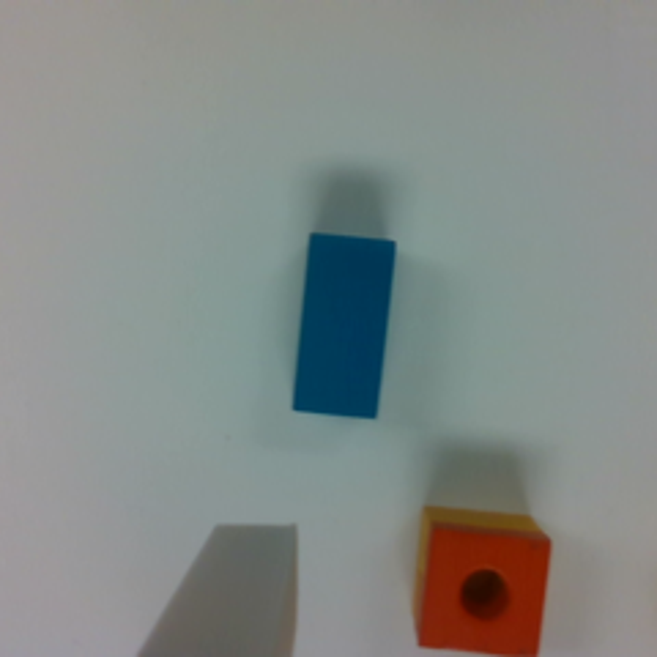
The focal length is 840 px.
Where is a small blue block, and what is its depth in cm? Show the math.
Position in the image: (346, 297)
Edges: (334, 414), (353, 240)
Size in pixels = √((353 − 334)² + (414 − 240)²) = 175 px
Actual size ≈ 5.9 cm
Depth = focal length × actual size ÷ size in pixels = 840 × 5.9 ÷ 175 = 28.3 cm
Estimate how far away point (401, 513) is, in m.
0.309
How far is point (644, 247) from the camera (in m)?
0.305
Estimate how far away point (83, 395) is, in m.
0.307
